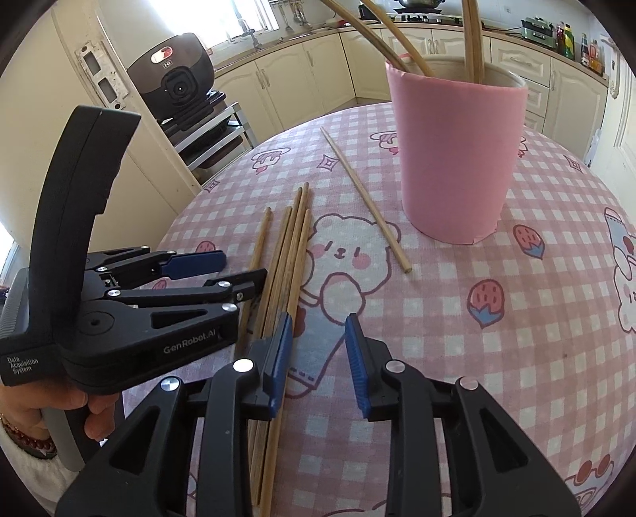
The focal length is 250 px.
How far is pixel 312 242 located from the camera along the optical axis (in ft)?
0.599

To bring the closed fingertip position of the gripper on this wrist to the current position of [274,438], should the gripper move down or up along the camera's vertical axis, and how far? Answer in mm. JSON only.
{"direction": "down", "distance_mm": 62}

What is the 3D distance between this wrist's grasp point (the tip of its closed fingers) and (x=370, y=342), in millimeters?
39

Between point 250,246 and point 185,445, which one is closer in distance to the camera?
point 185,445

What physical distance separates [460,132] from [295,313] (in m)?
0.136

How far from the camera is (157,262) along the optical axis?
0.490 ft

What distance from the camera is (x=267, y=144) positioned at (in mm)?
305

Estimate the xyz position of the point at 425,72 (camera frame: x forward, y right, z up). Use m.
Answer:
(0.107, 0.066, 0.114)

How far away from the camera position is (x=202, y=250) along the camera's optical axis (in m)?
0.214

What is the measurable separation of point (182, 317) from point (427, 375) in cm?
12.2

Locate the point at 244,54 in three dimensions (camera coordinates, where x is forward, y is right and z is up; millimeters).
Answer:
(1452, -614, 1717)

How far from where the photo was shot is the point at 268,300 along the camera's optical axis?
0.160 m

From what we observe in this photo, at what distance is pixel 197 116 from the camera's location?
638mm

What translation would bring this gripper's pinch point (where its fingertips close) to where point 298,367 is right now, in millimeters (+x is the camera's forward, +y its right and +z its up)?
(3, -12, -26)

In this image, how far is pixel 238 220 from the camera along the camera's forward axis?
223 mm

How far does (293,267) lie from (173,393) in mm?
121

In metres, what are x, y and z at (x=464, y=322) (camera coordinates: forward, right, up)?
(0.118, 0.084, -0.036)

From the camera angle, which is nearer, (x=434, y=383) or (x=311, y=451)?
(x=434, y=383)

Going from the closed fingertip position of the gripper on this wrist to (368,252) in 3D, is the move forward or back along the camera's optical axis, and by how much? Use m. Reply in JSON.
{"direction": "forward", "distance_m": 0.035}

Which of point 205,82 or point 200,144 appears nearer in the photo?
point 205,82

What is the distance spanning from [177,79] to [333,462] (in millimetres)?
879

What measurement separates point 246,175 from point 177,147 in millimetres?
577

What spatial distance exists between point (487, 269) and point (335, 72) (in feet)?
6.774

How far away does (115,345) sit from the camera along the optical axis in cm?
5.7

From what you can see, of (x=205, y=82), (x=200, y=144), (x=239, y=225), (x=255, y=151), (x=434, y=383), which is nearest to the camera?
(x=434, y=383)

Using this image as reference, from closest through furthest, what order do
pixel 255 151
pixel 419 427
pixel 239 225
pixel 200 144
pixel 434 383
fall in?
1. pixel 419 427
2. pixel 434 383
3. pixel 239 225
4. pixel 255 151
5. pixel 200 144

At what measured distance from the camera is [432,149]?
0.105m
